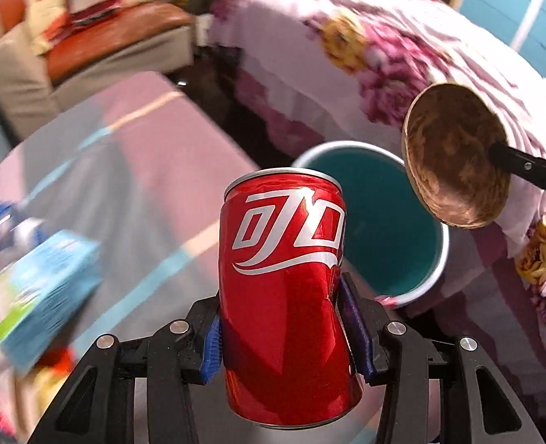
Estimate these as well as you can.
whats closer to the camera the point at (306, 0) or the point at (220, 312)
a) the point at (306, 0)
b) the point at (220, 312)
Answer:
b) the point at (220, 312)
The point at (115, 203) is it farther from camera than the dented red cola can at (287, 300)?
a) Yes
b) No
Answer:
a) Yes
Can you tell how far the point at (307, 17) is from the camera?
a) 22.0cm
b) 37.1cm
Answer:
b) 37.1cm
Less than 55cm from the camera: is that where the point at (406, 199) is?
a) Yes
b) No
Answer:
a) Yes
Nearer to camera: the point at (483, 300), or the point at (157, 322)?
a) the point at (157, 322)
b) the point at (483, 300)
Answer:
a) the point at (157, 322)
Not the pixel distance, the real one: how far is the dented red cola can at (287, 300) from the point at (157, 322)?
a) 19.9cm
b) 6.7cm
c) 13.8cm
d) 9.6cm
Answer:
c) 13.8cm
Give me the direct distance from the point at (307, 17) to the point at (220, 312).
a) 51.7cm
b) 193.9cm
c) 26.7cm
d) 100.2cm
Answer:
a) 51.7cm
